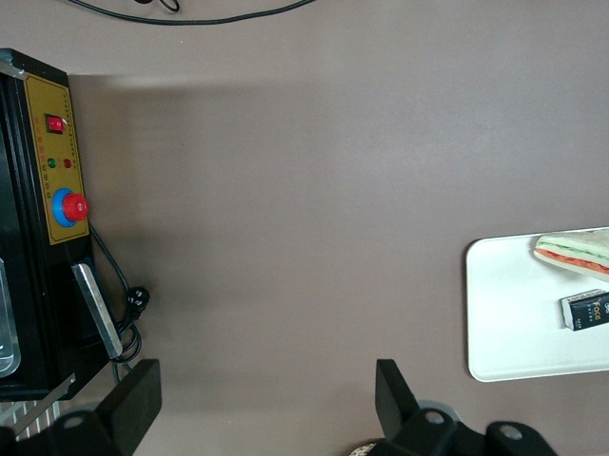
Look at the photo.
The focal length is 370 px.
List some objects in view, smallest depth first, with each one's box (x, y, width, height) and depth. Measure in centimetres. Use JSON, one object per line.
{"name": "sandwich", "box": [533, 229, 76, 53], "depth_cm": 52.6}
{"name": "black small box", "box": [560, 290, 49, 41], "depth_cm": 58.7}
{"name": "white tray", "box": [466, 235, 143, 147], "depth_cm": 61.8}

